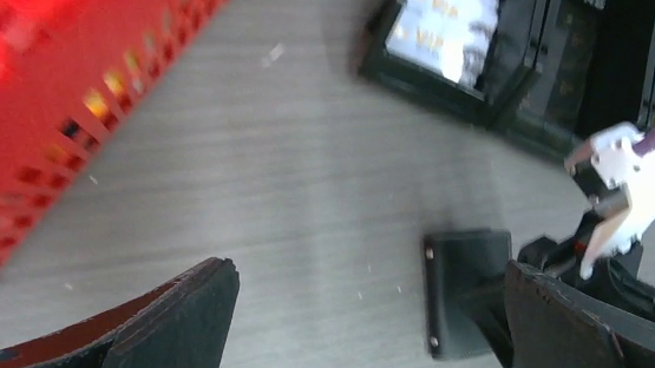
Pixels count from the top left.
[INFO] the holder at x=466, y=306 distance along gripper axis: 92 millimeters
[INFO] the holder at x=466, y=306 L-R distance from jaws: right: 72 millimeters
